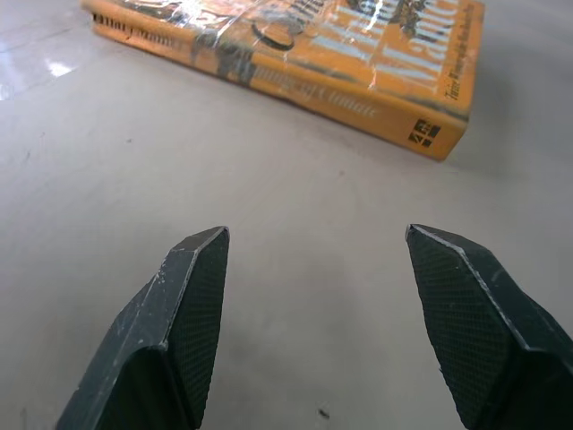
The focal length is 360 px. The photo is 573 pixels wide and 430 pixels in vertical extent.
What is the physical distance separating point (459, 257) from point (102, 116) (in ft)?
0.580

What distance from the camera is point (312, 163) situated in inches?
7.24

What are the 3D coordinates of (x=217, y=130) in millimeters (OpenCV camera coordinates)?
(-36, -45, 185)

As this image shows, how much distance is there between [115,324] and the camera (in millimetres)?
63

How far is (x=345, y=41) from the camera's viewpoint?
20.5cm

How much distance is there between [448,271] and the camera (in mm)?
79

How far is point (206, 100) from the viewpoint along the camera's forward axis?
0.197 metres

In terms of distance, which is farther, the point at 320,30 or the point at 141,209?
the point at 320,30

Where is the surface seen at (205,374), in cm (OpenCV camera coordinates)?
(-1.7, 3.4, 7.5)

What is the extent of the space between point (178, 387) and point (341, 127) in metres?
0.172

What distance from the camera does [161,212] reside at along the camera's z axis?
14.9 centimetres

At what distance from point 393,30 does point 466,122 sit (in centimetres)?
8.4

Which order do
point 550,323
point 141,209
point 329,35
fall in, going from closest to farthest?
1. point 550,323
2. point 141,209
3. point 329,35

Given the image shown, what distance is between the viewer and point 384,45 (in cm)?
21.0

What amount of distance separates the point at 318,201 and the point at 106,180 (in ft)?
0.315

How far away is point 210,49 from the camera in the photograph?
0.194 m

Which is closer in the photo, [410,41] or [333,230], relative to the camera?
[333,230]

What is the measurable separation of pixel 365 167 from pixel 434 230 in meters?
0.099

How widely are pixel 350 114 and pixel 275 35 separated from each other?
6.2cm

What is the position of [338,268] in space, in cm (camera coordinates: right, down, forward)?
(2.1, 2.1, 14.2)

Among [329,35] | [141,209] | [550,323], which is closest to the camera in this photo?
[550,323]

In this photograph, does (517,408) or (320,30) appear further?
(320,30)

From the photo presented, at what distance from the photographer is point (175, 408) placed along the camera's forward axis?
0.207 feet
